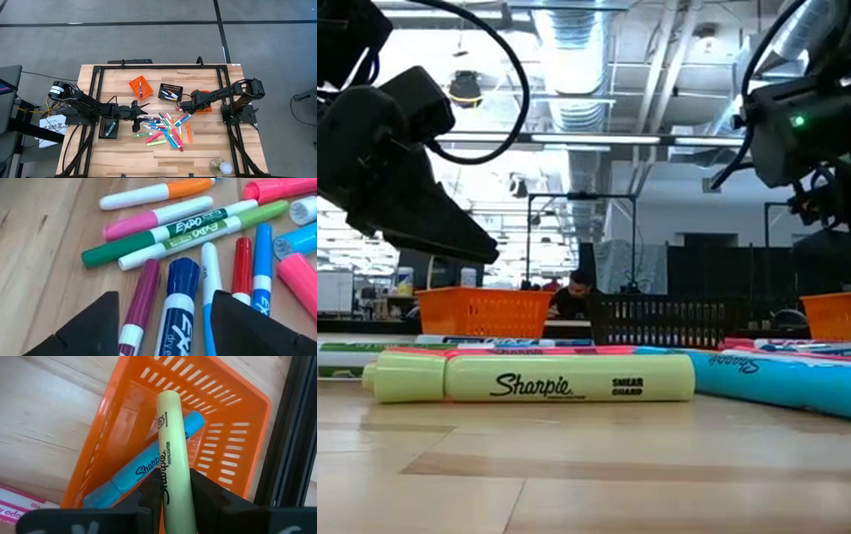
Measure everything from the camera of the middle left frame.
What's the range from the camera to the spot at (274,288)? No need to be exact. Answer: Approx. 8 inches.
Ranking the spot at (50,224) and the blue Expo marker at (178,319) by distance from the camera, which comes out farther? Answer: The spot at (50,224).
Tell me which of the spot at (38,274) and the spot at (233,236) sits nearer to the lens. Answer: The spot at (38,274).
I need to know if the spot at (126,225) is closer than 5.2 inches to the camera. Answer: Nope.
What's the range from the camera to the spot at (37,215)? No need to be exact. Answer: Approx. 9 inches.
